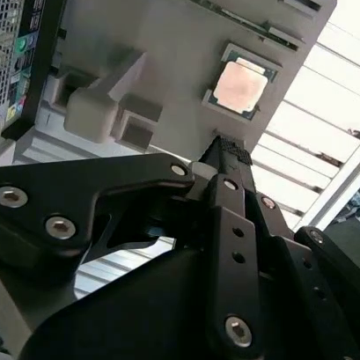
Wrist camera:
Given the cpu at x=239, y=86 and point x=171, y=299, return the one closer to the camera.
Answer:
point x=171, y=299
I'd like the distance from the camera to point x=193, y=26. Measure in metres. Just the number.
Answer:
0.317
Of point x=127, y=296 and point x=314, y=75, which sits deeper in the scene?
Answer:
point x=314, y=75
